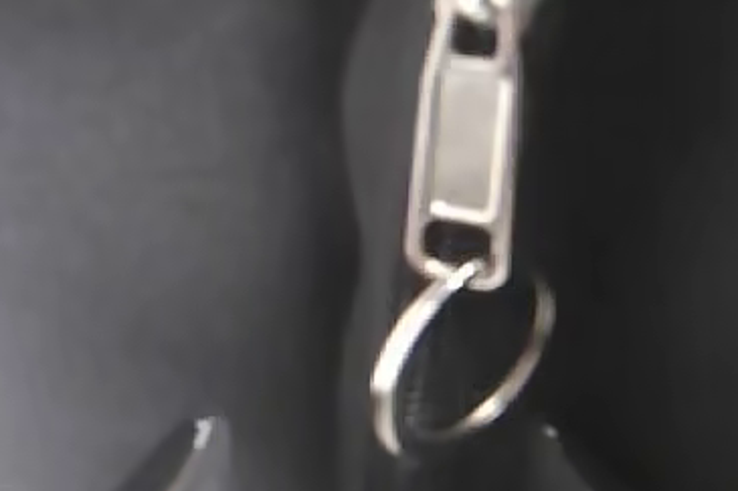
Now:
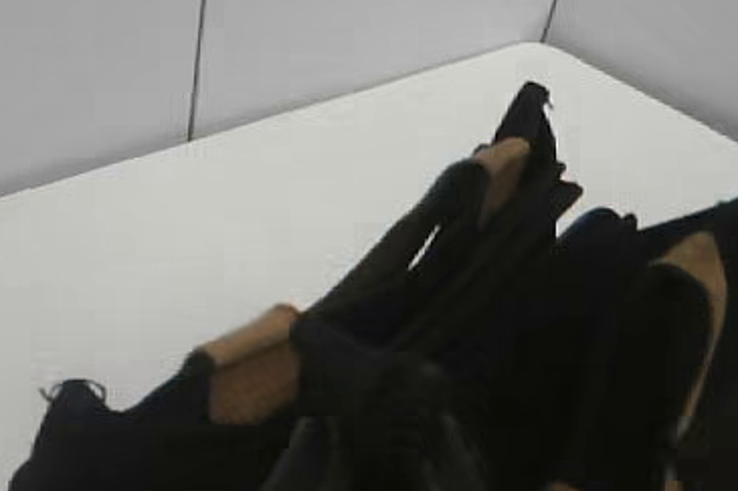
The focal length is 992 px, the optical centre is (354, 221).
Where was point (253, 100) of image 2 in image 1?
out of view
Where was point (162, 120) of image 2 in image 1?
out of view
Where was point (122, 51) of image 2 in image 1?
out of view
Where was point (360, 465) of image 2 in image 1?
on the gripper
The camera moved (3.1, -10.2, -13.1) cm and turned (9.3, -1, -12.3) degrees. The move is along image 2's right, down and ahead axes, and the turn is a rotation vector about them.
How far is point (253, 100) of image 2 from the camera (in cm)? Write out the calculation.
In image 1: out of view, so can't triangulate
Depth: about 69.2 cm
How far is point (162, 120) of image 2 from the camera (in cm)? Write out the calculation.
In image 1: out of view, so can't triangulate
Depth: about 63.4 cm
